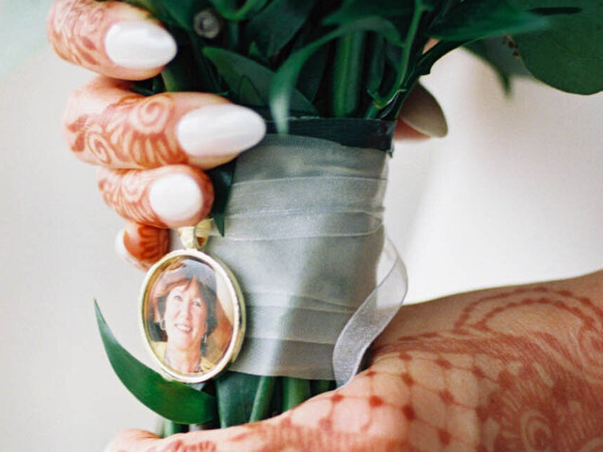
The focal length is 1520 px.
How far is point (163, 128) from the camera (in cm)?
33.9
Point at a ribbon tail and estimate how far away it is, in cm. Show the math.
Position in the image: (371, 316)
Opposite edges: (336, 382), (402, 256)
Span in pixels = √((402 - 336)² + (382 - 256)²) = 142 px
Physical span ≈ 3.3 cm
Distance = focal length × physical span / span in pixels = 1520 × 3.3 / 142 = 35.3 cm
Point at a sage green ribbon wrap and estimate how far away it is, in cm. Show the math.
Position in the image: (310, 256)
Opposite edges: (304, 137), (316, 380)
Span in pixels = √((316 - 304)² + (380 - 137)²) = 243 px
Physical span ≈ 5.4 cm
Distance = focal length × physical span / span in pixels = 1520 × 5.4 / 243 = 33.8 cm
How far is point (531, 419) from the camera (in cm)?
34.5
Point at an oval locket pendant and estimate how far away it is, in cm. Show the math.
Position in the image: (192, 313)
Opposite edges: (186, 228), (197, 384)
Span in pixels = √((197 - 186)² + (384 - 228)²) = 156 px
Physical span ≈ 3.6 cm
Distance = focal length × physical span / span in pixels = 1520 × 3.6 / 156 = 35.1 cm
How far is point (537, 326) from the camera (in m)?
0.36
